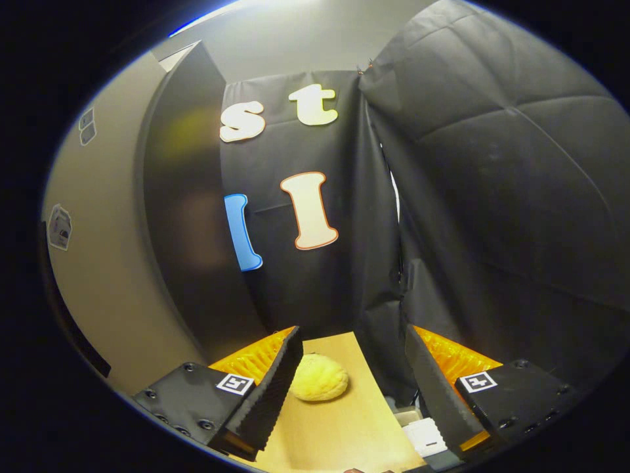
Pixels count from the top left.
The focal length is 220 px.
As far as I can tell, the spot at (x=234, y=169) is 73.8 cm from the camera.
The actual distance between the spot at (x=441, y=242) and the spot at (x=382, y=373) is close to 81.5 cm.
Between the spot at (x=440, y=261) and the spot at (x=382, y=373), the one that lies farther from the camera is the spot at (x=382, y=373).
From where the picture was taken, the spot at (x=455, y=290) is about 56.5 cm away.
